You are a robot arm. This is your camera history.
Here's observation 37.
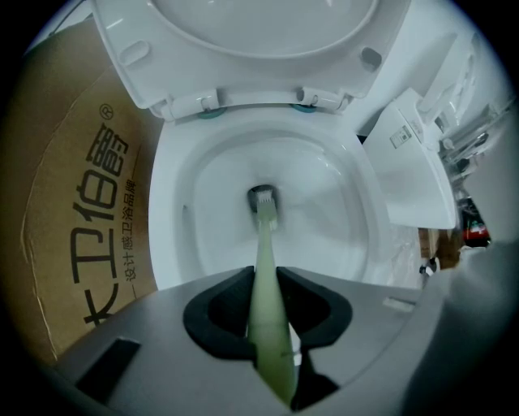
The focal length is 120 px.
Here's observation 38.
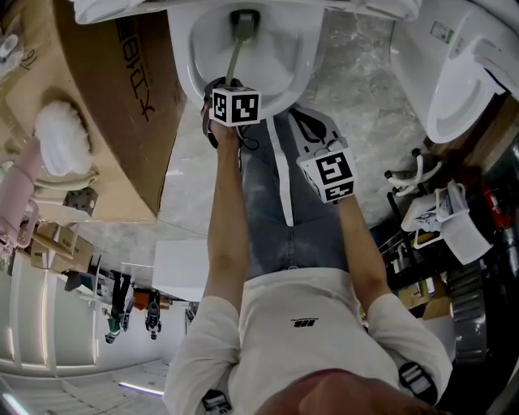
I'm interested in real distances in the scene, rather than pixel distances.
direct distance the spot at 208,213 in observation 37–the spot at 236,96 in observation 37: 203mm
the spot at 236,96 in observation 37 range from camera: 147mm
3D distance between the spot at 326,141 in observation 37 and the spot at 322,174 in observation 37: 72mm
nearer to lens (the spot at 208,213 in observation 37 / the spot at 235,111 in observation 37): the spot at 235,111 in observation 37
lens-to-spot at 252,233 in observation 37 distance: 299mm
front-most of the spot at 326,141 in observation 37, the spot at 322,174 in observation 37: the spot at 326,141 in observation 37
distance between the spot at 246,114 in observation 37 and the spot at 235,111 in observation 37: 19mm
